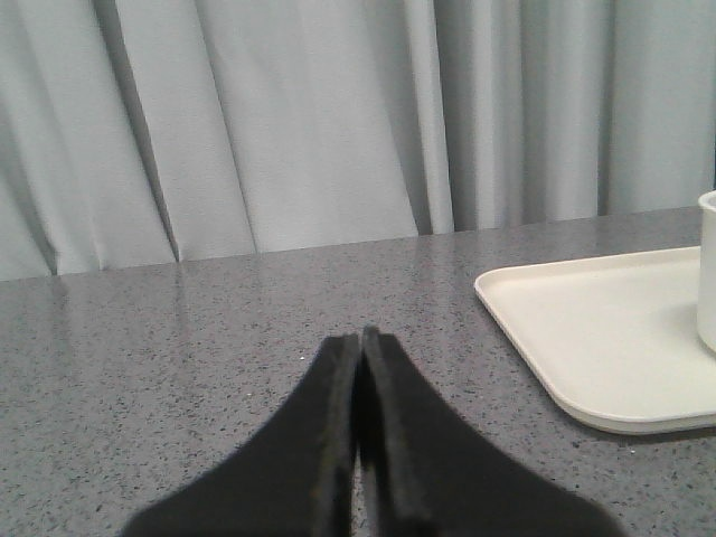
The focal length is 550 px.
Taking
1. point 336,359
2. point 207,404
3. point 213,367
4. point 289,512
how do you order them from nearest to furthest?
point 289,512
point 336,359
point 207,404
point 213,367

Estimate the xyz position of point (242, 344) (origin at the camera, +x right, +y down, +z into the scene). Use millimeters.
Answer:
(-87, 75, 409)

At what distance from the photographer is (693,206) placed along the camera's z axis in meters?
0.651

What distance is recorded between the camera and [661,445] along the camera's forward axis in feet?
0.838

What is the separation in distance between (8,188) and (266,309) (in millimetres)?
354

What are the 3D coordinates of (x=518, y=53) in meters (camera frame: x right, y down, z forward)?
(0.182, -0.217, 0.629)

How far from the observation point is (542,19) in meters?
0.617

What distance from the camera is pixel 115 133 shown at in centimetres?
58.5

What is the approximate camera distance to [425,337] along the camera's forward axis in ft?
1.273

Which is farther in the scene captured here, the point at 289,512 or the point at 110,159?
the point at 110,159

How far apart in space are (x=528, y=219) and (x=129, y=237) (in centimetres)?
47.6

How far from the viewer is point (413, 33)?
1.943 ft

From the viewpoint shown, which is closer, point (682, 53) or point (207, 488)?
point (207, 488)

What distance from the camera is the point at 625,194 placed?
0.683 m

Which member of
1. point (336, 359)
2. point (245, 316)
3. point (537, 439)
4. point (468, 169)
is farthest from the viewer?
point (468, 169)

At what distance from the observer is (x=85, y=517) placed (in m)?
0.249

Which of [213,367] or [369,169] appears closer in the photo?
[213,367]

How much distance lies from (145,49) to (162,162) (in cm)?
11.4

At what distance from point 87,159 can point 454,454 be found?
0.612 meters

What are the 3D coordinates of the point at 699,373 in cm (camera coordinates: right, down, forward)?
(18.8, 7.1, 30.5)

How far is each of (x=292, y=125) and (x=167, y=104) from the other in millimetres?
132

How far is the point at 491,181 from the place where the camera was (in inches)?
25.58

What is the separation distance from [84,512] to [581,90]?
0.596 m
